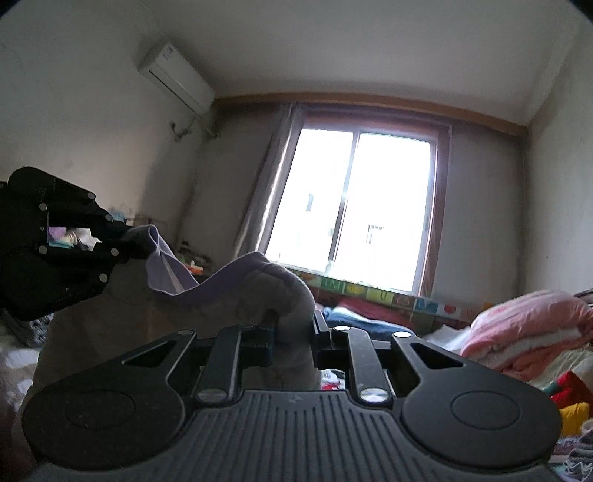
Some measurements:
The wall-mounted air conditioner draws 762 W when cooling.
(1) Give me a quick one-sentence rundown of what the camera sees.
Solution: A dim room with a bright window, a wall-mounted air conditioner and piles of fabric and bedding, with black gripper parts in the foreground and grey cloth behind them.
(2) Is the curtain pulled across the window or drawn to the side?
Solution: drawn to the side
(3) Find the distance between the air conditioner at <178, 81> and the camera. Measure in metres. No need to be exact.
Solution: about 1.8 m
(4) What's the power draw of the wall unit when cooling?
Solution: It draws 762 W when cooling.
